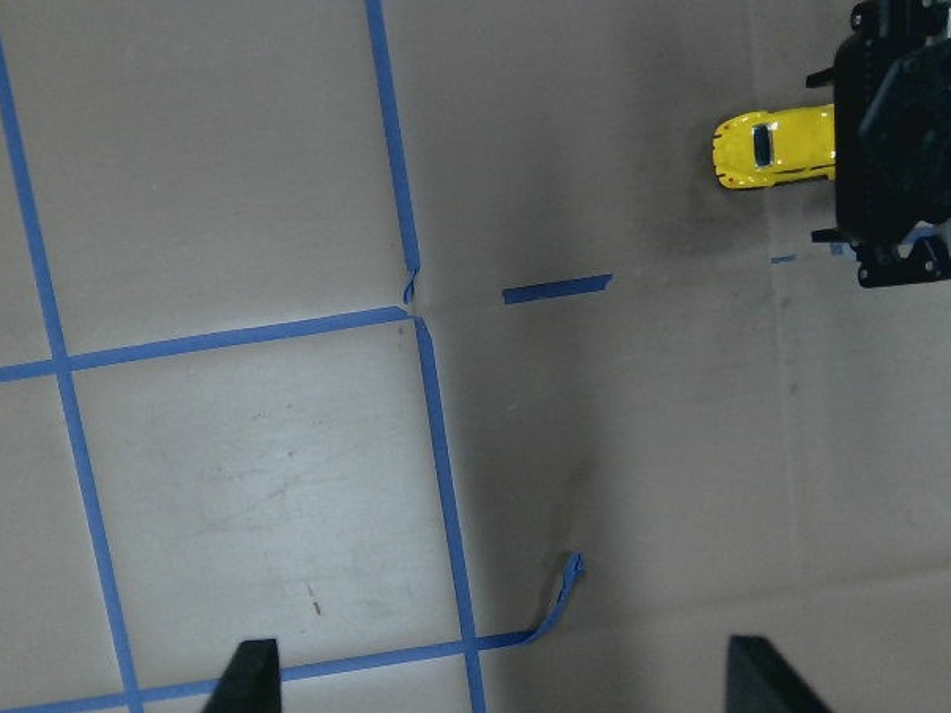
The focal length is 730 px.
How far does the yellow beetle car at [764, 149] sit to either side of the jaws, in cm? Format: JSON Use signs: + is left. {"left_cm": -18.0}
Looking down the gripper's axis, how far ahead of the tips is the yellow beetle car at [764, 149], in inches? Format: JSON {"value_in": 12.0}
